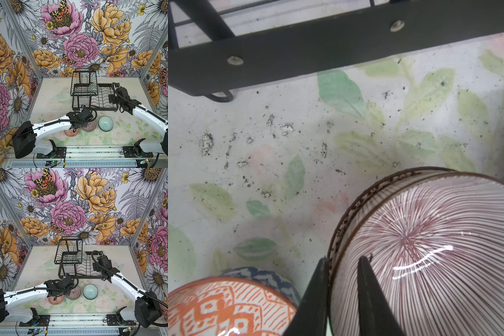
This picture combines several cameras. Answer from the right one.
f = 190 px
Is the pink ribbed bowl at (446, 256) sitting left or right of the fingertips?
[A] left [B] right
Answer: B
depth from camera for the pink ribbed bowl at (446, 256)
[A] 12.2 cm [B] 23.8 cm
Answer: A
